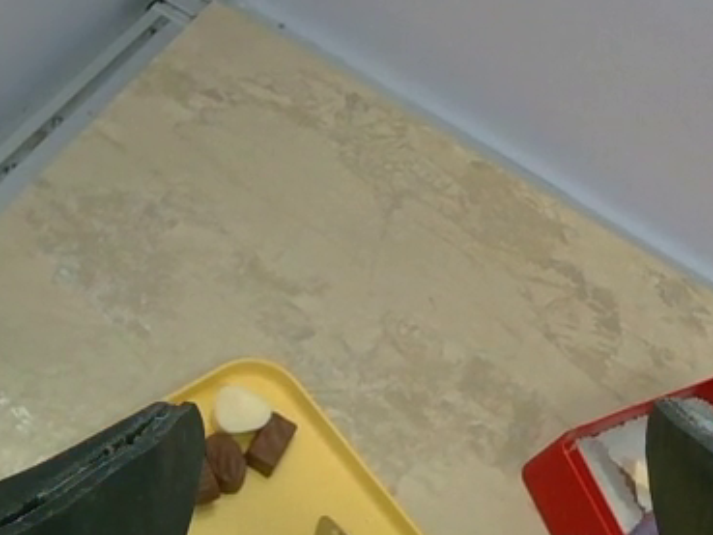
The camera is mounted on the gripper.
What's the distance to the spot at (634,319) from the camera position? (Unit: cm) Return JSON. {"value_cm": 71.3}
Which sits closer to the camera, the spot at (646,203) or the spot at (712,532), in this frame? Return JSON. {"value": "spot at (712,532)"}
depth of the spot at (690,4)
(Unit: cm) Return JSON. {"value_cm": 63.3}
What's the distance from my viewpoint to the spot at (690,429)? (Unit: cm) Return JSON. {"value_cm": 11.8}
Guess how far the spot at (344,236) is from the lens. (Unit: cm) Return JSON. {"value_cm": 64.7}
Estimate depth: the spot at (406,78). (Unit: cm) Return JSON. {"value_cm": 77.1}
